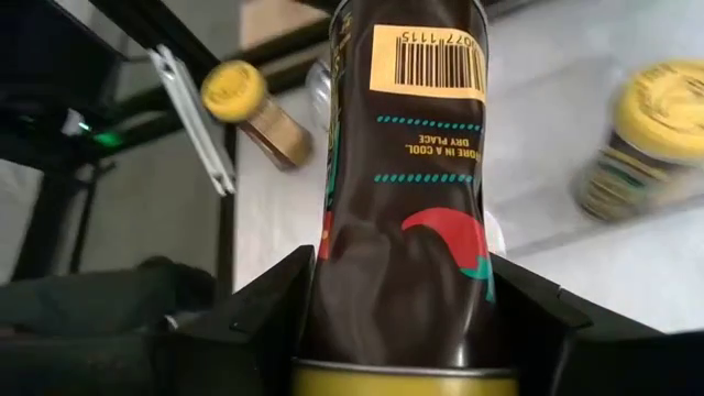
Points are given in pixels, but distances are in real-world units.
* **direct distance point (627, 270)–point (79, 169):** 63cm
* **depth to point (627, 270):** 24cm
* **point (79, 169) depth (from camera):** 50cm
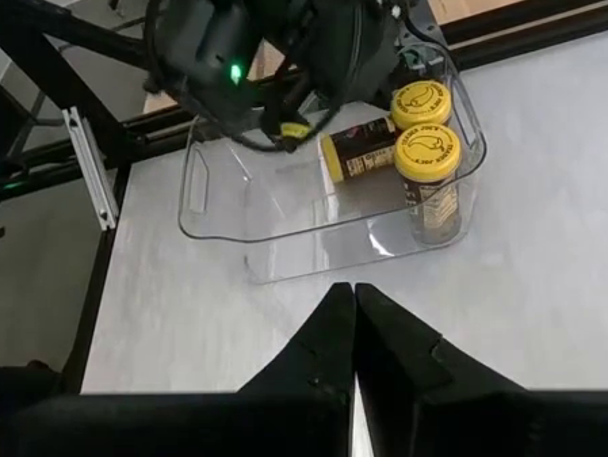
* **direct distance point (538, 266)–point (558, 114):** 18cm
* **depth to point (558, 114):** 44cm
* **point (41, 251) depth (from camera):** 171cm
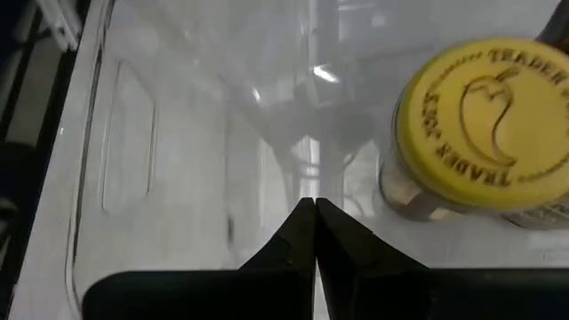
* **direct distance point (162, 55)–point (46, 277):** 21cm
* **depth to point (199, 265):** 20cm
* **point (46, 277) depth (from camera):** 23cm
